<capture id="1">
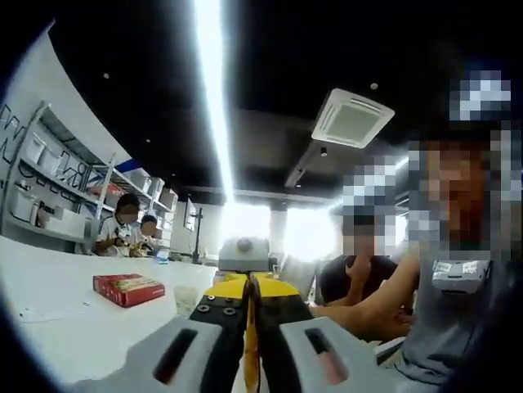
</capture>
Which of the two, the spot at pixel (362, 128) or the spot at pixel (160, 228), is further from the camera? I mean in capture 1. the spot at pixel (160, 228)
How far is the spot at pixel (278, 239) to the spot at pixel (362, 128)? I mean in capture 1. 12.8 ft
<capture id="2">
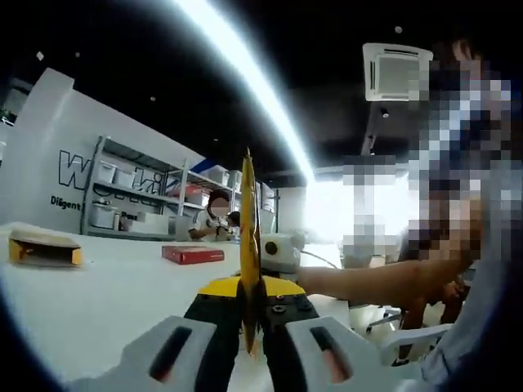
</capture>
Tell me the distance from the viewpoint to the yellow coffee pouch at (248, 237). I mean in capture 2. 0.3 ft
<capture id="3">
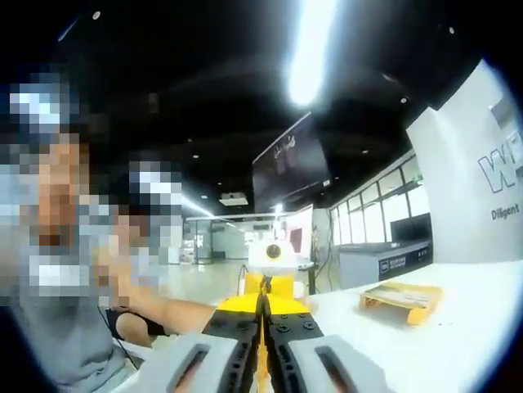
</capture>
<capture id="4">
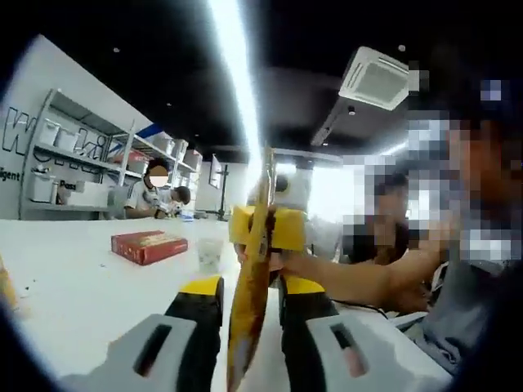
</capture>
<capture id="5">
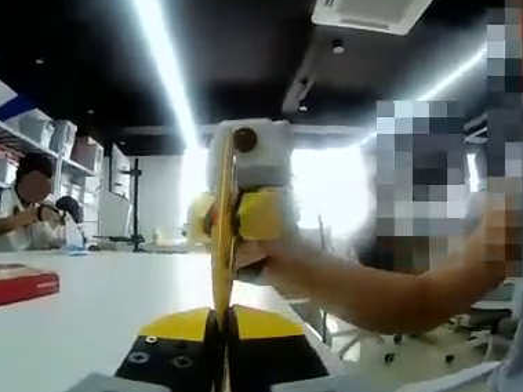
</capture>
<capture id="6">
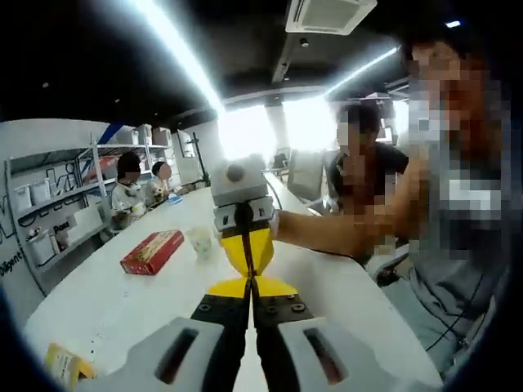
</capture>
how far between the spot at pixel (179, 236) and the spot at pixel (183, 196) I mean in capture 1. 4.3 ft
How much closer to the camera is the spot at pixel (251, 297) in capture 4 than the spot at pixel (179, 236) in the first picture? 14.7 ft
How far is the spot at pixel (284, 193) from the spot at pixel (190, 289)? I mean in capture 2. 17.5 ft
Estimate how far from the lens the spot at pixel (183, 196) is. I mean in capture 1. 17.0 ft
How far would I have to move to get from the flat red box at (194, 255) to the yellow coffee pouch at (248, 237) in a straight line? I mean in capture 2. 1.9 ft
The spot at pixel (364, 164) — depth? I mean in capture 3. 11.2 ft
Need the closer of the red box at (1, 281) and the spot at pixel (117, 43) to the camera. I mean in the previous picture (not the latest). the red box at (1, 281)
